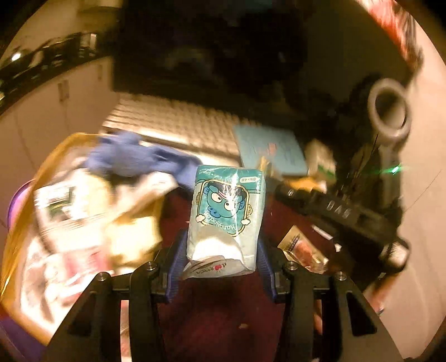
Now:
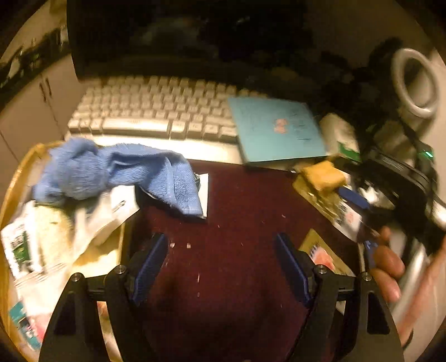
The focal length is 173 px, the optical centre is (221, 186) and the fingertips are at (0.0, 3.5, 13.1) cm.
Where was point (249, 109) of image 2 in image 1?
[249, 135]
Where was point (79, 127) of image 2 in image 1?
[117, 128]
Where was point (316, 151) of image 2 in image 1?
[300, 170]
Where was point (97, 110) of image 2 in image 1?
[131, 118]
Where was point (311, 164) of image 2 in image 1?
[295, 179]
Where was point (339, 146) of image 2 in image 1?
[318, 167]
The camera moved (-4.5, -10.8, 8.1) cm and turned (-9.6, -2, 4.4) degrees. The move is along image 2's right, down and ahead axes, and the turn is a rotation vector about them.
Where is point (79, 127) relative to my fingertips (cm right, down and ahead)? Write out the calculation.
Match in image 1: (117, 128)
Lens distortion: too large to triangulate
Depth ~ 17.9 cm
Right of the camera ~ -21.1 cm
Down from the camera ~ -8.8 cm
From the fingertips = (right, down, depth) - fingertips = (-21.1, -8.8, 17.9) - (0.0, 3.5, 13.1) = (-21.1, -12.3, 4.8) cm
Between the fingers? no
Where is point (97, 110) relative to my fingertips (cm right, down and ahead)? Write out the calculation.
Match in image 1: (131, 118)
Lens distortion: too large to triangulate
Depth ~ 19.5 cm
Right of the camera ~ -19.0 cm
Down from the camera ~ -11.7 cm
From the fingertips = (right, down, depth) - fingertips = (-19.0, -11.7, 19.5) - (0.0, 3.5, 13.1) = (-19.0, -15.2, 6.4) cm
Between the fingers? no
